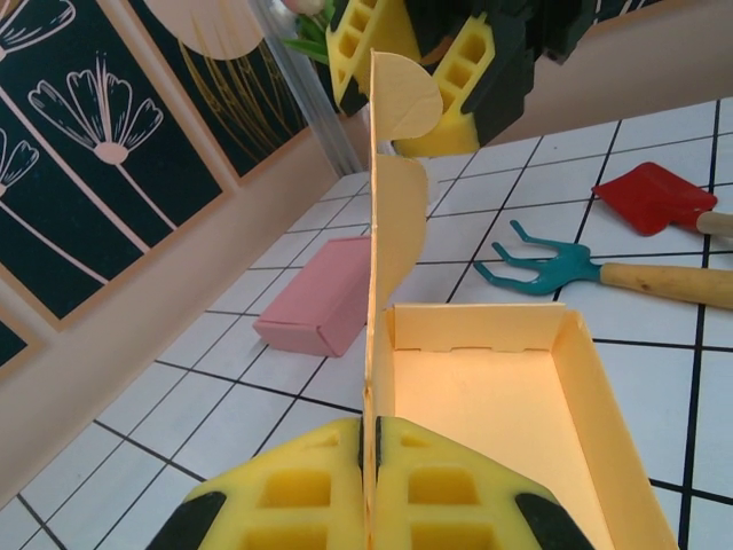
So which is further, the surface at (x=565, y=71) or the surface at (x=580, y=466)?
The surface at (x=565, y=71).

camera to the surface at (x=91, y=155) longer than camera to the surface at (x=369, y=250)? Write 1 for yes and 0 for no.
1

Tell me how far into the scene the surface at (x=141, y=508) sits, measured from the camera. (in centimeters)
40 centimetres.

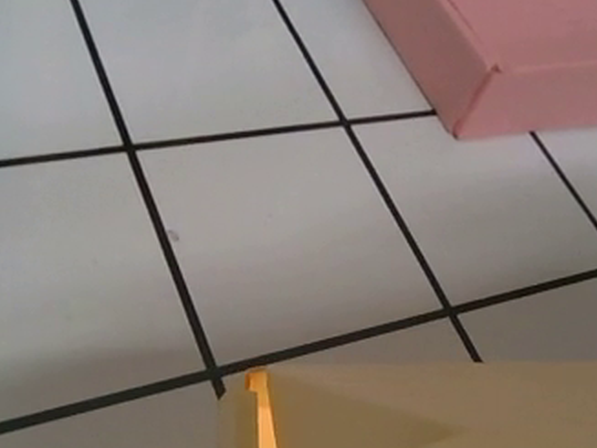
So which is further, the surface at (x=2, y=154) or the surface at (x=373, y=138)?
The surface at (x=373, y=138).

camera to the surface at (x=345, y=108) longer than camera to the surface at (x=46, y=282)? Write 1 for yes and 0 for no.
1

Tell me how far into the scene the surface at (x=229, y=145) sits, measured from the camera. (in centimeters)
30 centimetres.

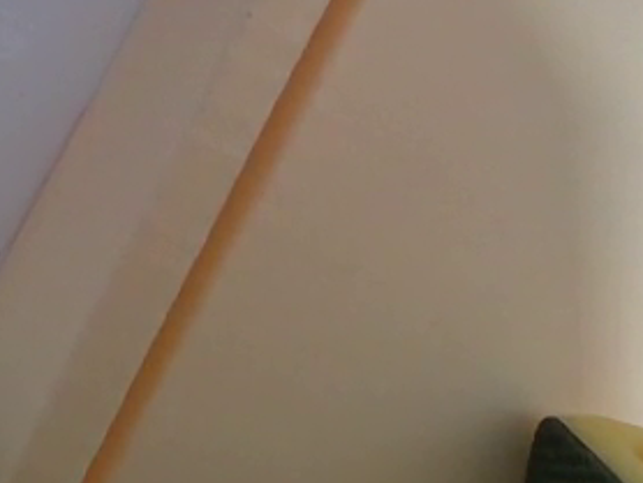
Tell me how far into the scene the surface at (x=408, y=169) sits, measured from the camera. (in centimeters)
8 centimetres.

